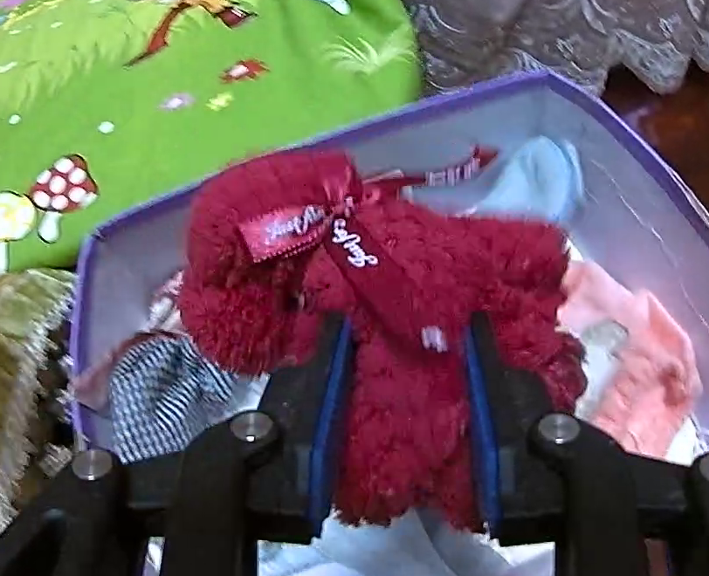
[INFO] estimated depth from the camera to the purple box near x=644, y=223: 27.4 cm.
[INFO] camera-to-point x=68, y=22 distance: 46.5 cm.
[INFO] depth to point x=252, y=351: 13.4 cm.
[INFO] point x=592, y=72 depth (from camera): 90.1 cm.
